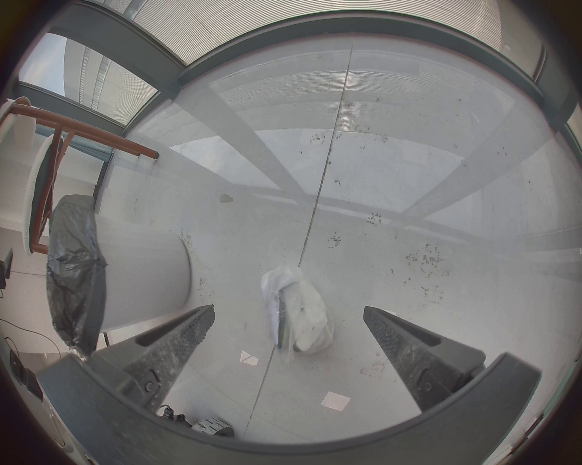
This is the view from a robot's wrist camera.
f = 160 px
Check which of the surface at (349, 92) and the surface at (406, 163) is farther from the camera. Answer in JSON.
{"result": "surface at (349, 92)"}
The surface at (152, 294) and the surface at (215, 188): which of them is farther from the lens? Answer in JSON.
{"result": "surface at (215, 188)"}
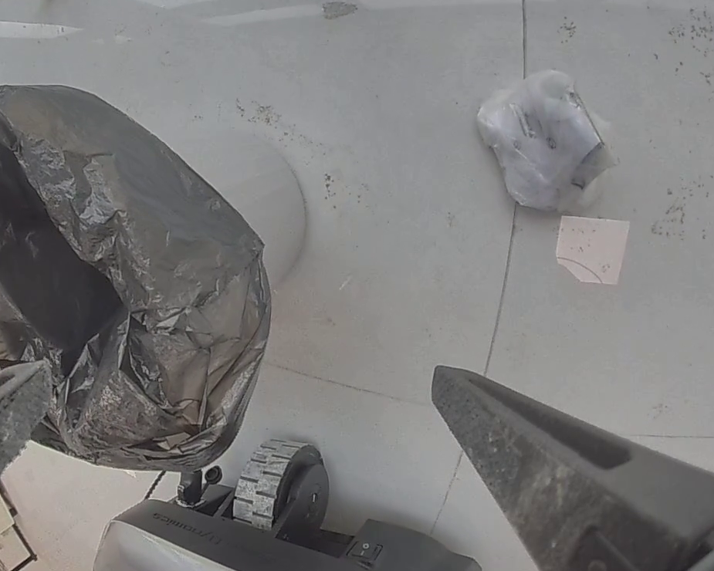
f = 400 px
Check which of the surface at (208, 302) and the surface at (492, 448) is farther from the camera. Answer in JSON.
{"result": "surface at (208, 302)"}
The surface at (164, 110) and the surface at (391, 58): which of them is farther from the lens? Answer in JSON.
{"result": "surface at (164, 110)"}
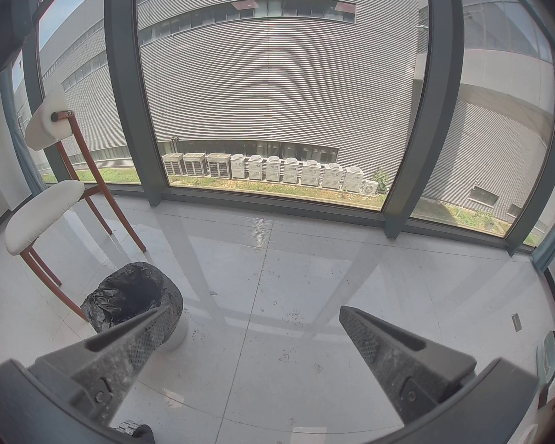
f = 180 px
Check which of the surface at (183, 66) and the surface at (195, 147) is farther from the camera. Answer in JSON.
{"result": "surface at (195, 147)"}
The surface at (268, 379) and the surface at (259, 125): which of them is farther from the lens? Answer in JSON.
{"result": "surface at (259, 125)"}
